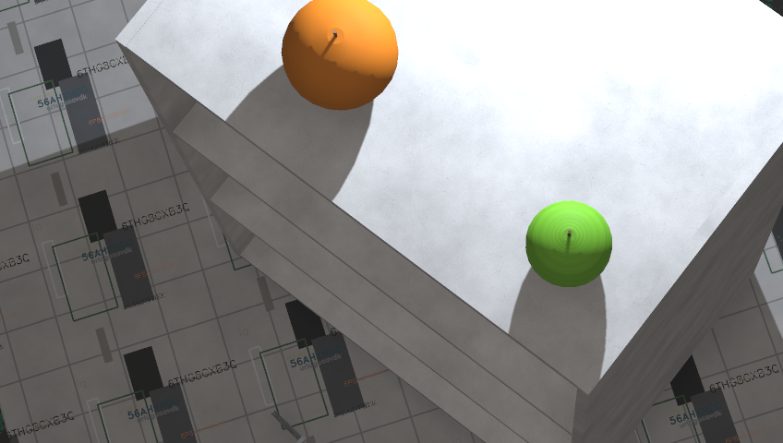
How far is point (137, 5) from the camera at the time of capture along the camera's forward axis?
2.57 meters

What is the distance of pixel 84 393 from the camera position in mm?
2481

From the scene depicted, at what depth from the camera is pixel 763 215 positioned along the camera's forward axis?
2.06 metres

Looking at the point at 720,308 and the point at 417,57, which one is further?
the point at 720,308

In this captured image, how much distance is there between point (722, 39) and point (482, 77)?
6.96 inches

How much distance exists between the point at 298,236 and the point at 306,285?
0.788 feet

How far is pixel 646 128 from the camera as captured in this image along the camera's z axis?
175.9cm

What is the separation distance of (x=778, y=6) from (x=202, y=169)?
137.2 centimetres

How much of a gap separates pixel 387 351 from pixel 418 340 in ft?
0.81

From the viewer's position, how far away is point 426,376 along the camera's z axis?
245.5cm

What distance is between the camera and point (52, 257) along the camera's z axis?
8.253ft

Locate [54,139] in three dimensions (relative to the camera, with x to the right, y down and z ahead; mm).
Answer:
(-353, -85, 2544)

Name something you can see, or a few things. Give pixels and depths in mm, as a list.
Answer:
- bolt (289, 427): 2453 mm

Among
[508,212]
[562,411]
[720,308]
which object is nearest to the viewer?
[508,212]

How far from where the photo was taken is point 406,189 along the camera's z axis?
175.9 cm

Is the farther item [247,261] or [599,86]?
[247,261]

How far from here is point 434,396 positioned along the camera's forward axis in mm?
2450

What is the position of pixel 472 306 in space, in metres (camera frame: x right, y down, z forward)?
(0.058, 0.061, 1.737)
